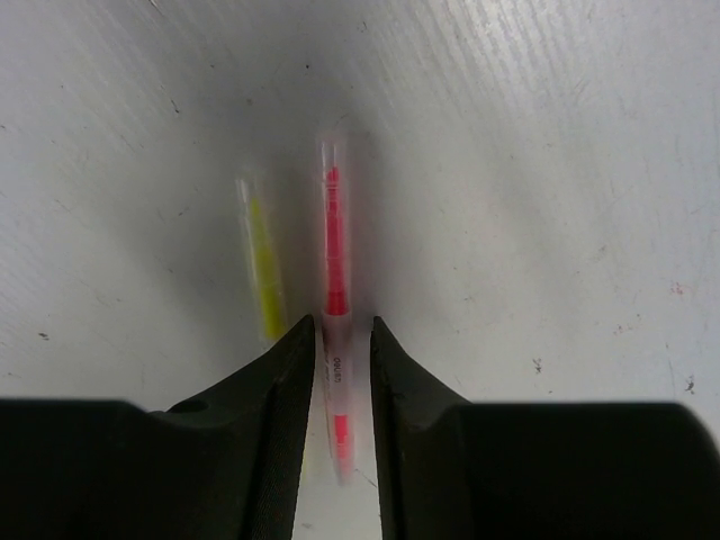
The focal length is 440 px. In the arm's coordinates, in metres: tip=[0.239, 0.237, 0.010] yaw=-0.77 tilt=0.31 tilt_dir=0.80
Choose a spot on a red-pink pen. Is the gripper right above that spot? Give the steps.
Red-pink pen: pixel (335, 255)
Spot straight below the gripper: (341, 325)
Gap right in the picture ≈ -0.002 m
Gap up in the picture ≈ 0.029 m
Picture right, in the arm's axes = (cos(yaw), sin(yaw)) = (cos(-0.77), sin(-0.77)) = (0.718, -0.696)
Picture up, in the arm's axes = (-sin(yaw), cos(yaw)) = (0.696, 0.718)
Move = gap right · picture right + gap up · picture up = -0.002 · (0.718, -0.696) + 0.029 · (0.696, 0.718) = (0.019, 0.022) m
New position = tip + move = (0.239, 0.237) + (0.019, 0.022) = (0.258, 0.259) m
Length of the move = √(0.019² + 0.022²) = 0.029 m
Lined up (within 0.02 m)? 0.029 ≥ 0.02, so no
